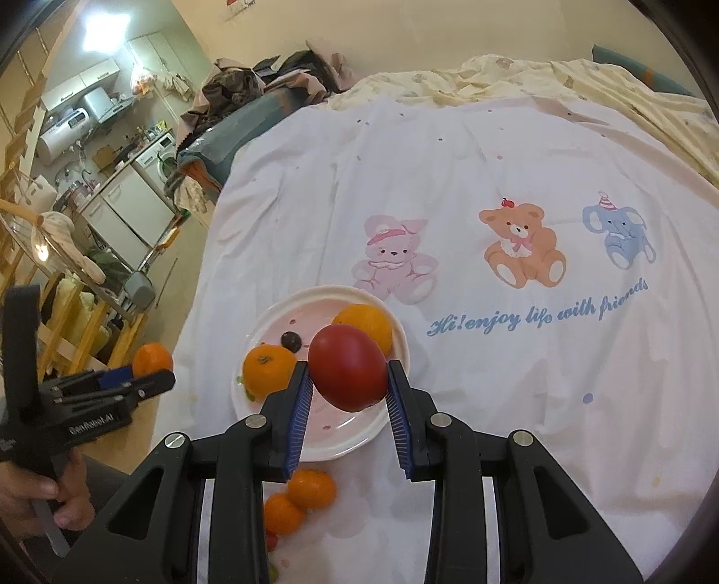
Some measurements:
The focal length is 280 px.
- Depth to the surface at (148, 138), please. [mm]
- The camera is 1929 mm from the surface at (148, 138).
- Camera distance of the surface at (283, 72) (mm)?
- Approximately 904 mm.
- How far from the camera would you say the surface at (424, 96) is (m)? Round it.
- Roughly 0.65 m.
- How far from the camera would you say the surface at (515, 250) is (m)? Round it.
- Somewhere near 0.28 m.
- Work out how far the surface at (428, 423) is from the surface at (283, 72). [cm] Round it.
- Estimated: 138 cm.
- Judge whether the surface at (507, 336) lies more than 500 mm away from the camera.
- no
